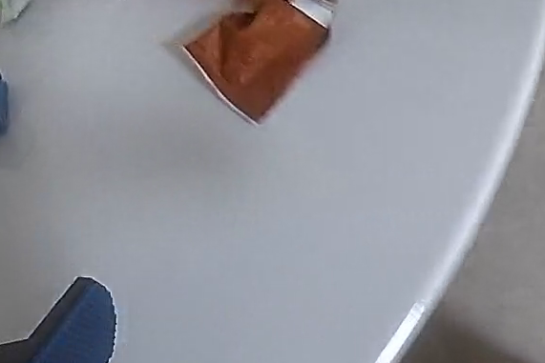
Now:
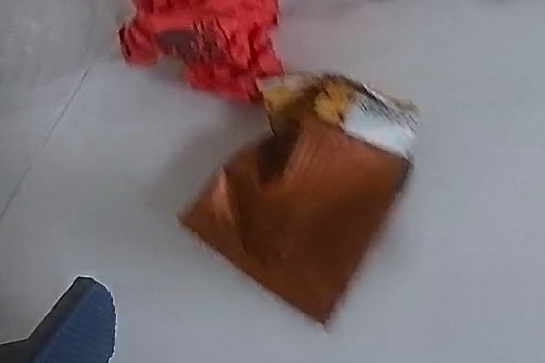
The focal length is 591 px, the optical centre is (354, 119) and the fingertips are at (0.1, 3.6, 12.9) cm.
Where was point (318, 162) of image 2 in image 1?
[273, 22]
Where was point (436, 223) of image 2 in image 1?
[339, 69]
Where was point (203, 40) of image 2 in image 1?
out of view
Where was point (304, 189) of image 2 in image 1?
[262, 35]
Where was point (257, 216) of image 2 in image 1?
[231, 52]
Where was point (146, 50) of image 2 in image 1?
out of view
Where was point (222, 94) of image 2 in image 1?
out of view
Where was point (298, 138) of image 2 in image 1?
[264, 7]
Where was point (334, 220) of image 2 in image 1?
[277, 60]
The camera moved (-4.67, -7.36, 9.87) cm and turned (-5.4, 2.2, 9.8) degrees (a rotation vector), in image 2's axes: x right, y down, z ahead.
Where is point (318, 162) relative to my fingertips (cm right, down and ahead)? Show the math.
Same point in image 1: (273, 22)
Lens distortion: small
Corrected for the turn = (273, 22) rotated by (5.4, -2.2, -9.8) degrees = (227, -19)
Parallax in y = -19 − 162 = -181 px
Pixels from centre = -19 − 119 = -138 px
Depth = (focal length × move down − pixels from centre × move ahead) ÷ parallax = (591 × (-7.36) − (-138) × 9.87) ÷ (-181) = (-4349.76 − (-1362.06)) ÷ (-181) = -2987.7 ÷ (-181) = 16.5 cm
Right of the camera = (x − centre x) × depth ÷ focal length = (318 − 354) × 16.5 ÷ 591 = -1.0 cm
Down from the camera = (y − centre y) × depth ÷ focal length = (162 − 119) × 16.5 ÷ 591 = 1.2 cm
Offset = (right, down, depth) − fingertips = (-1.0, 1.2, 16.5) − (0.1, 3.6, 12.9) = (-1.1, -2.4, 3.6) cm
Between the fingers? no
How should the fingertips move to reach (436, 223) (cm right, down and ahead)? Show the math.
Same point in image 1: (339, 69)
Lens distortion: small
Corrected for the turn = (339, 69) rotated by (5.4, -2.2, -9.8) degrees = (303, 18)
Parallax in y = 18 − 223 = -205 px
Pixels from centre = 18 − 119 = -101 px
Depth = (focal length × move down − pixels from centre × move ahead) ÷ parallax = (591 × (-7.36) − (-101) × 9.87) ÷ (-205) = (-4349.76 − (-996.87)) ÷ (-205) = -3352.89 ÷ (-205) = 16.4 cm
Right of the camera = (x − centre x) × depth ÷ focal length = (436 − 354) × 16.4 ÷ 591 = 2.3 cm
Down from the camera = (y − centre y) × depth ÷ focal length = (223 − 119) × 16.4 ÷ 591 = 2.9 cm
Offset = (right, down, depth) − fingertips = (2.3, 2.9, 16.4) − (0.1, 3.6, 12.9) = (2.2, -0.7, 3.5) cm
Between the fingers? no
